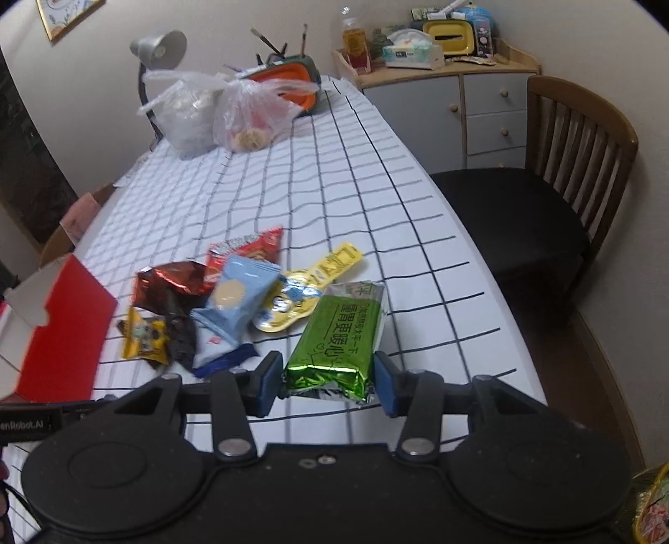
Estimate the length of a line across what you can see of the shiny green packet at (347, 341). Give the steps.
Real span ≈ 3.6 cm
Edge pixels: (304, 332), (376, 348)
Span in the image = √((376 - 304)² + (348 - 332)²) = 74 px
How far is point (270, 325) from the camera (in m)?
0.277
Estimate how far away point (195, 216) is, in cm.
47.0
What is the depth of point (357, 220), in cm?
35.6
